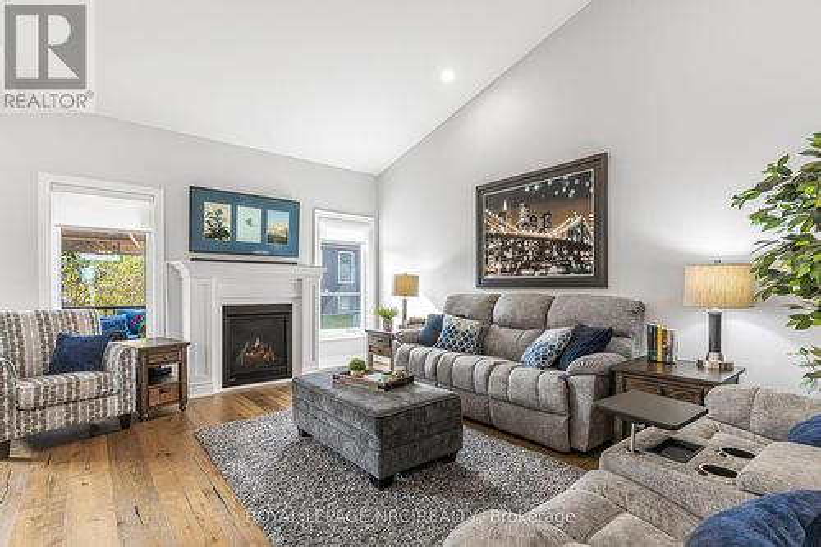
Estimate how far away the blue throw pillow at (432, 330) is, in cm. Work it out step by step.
Edge pixels: (437, 313), (426, 346)
Physical span ≈ 36.8 cm
Apparent span = sqrt((437 - 426)^2 + (346 - 313)^2) = 35 px
Focal length ≈ 390 px
Distance from the camera = focal length * physical span / apparent span = 390 * 36.8 / 35 = 410.1 cm
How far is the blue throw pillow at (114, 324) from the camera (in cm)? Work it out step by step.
Edge pixels: (100, 324), (127, 324)
Physical span ≈ 27.4 cm
Apparent span = 127 - 100 = 27 px
Distance from the camera = focal length * physical span / apparent span = 390 * 27.4 / 27 = 395.8 cm
